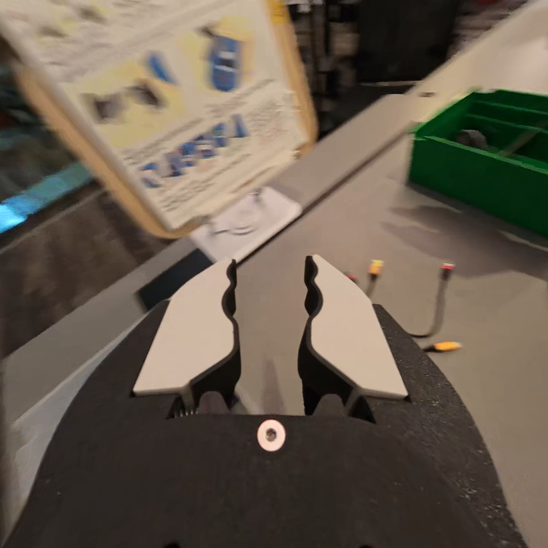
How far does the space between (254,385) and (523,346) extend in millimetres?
361

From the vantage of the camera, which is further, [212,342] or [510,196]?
[510,196]

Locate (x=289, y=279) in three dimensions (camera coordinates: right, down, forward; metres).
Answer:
(0.029, 0.010, 0.425)

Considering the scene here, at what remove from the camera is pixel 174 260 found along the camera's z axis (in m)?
0.509

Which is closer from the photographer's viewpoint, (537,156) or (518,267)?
(518,267)

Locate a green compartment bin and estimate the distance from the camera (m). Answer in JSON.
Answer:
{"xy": [486, 160], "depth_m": 0.364}

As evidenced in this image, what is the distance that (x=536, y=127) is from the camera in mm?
439

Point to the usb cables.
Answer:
[437, 308]

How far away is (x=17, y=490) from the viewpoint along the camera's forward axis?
321 millimetres

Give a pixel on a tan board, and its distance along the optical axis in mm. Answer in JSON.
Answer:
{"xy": [166, 106], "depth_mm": 288}

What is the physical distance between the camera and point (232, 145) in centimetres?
34.5

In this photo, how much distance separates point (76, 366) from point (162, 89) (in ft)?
1.529

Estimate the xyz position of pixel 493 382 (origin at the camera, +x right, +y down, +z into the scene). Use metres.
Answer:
(0.273, 0.135, 0.285)

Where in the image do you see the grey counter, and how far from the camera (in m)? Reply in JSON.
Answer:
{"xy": [341, 225], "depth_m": 0.473}

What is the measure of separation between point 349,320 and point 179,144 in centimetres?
33.4

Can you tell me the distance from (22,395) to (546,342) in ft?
2.643

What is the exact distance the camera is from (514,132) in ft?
1.522

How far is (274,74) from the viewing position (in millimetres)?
343

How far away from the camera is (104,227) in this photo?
1.910 m

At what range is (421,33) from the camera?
114.0cm
